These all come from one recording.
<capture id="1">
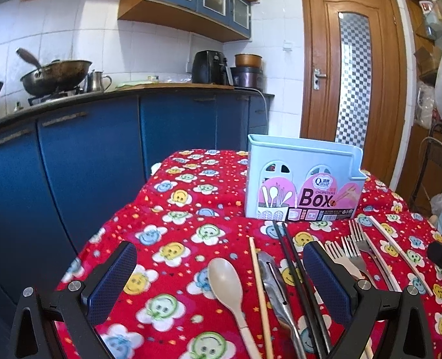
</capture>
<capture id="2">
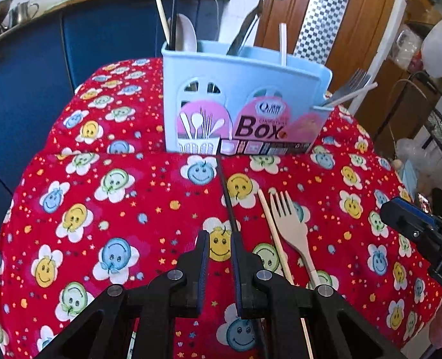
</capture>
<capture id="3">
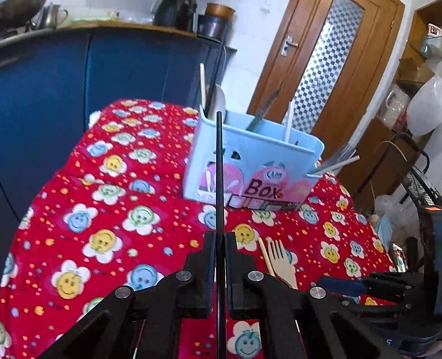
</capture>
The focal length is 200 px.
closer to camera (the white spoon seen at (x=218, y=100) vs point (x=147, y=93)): white spoon seen at (x=218, y=100)
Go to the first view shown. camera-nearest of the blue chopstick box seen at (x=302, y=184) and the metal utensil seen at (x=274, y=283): metal utensil
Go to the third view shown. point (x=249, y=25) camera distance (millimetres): 1208
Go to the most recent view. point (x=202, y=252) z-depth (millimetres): 97
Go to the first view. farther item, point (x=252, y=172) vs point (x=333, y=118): point (x=333, y=118)
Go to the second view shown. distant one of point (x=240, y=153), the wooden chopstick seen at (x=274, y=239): point (x=240, y=153)
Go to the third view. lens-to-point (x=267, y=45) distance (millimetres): 1250
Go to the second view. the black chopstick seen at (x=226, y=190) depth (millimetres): 183
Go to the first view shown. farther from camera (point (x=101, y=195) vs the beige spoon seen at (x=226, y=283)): point (x=101, y=195)
